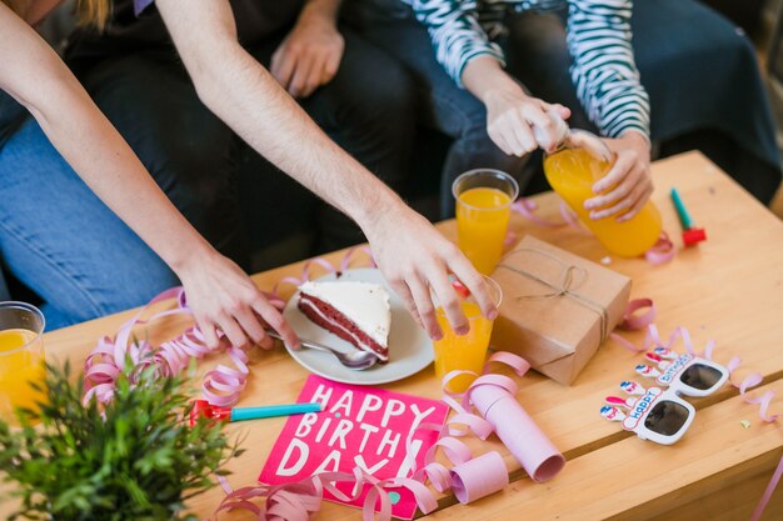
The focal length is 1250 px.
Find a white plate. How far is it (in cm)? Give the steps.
Pixel: (399, 340)
Opposite edges: (285, 319), (432, 349)
Size in pixels = sqrt((432 - 285)^2 + (349 - 319)^2) = 150 px
True size ≈ 17.2 cm
Distance = focal length * true size / size in pixels = 1250 * 17.2 / 150 = 143.3 cm
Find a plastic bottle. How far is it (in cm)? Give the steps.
Pixel: (578, 188)
Opposite edges: (557, 118), (643, 253)
Size in pixels = sqrt((643 - 557)^2 + (253 - 118)^2) = 160 px
True size ≈ 19.9 cm
Distance = focal length * true size / size in pixels = 1250 * 19.9 / 160 = 155.5 cm
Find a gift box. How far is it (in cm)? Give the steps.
Pixel: (555, 307)
Opposite edges: (513, 249), (592, 356)
Size in pixels = sqrt((592 - 513)^2 + (356 - 249)^2) = 133 px
True size ≈ 15.1 cm
Distance = focal length * true size / size in pixels = 1250 * 15.1 / 133 = 141.9 cm
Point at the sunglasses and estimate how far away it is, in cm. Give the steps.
Pixel: (666, 401)
Opposite edges: (622, 424), (714, 362)
Size in pixels = sqrt((714 - 622)^2 + (424 - 362)^2) = 111 px
True size ≈ 12.2 cm
Distance = focal length * true size / size in pixels = 1250 * 12.2 / 111 = 137.4 cm
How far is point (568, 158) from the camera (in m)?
1.54
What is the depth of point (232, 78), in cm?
151.3
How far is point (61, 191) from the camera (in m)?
1.60
